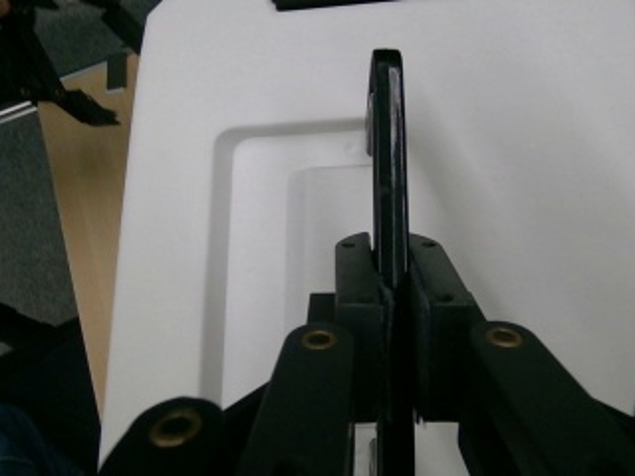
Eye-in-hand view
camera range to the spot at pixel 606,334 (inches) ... 6
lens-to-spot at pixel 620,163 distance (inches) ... 6
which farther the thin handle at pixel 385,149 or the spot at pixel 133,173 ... spot at pixel 133,173
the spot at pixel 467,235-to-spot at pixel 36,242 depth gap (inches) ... 40
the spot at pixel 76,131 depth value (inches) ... 18
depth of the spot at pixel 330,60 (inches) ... 7
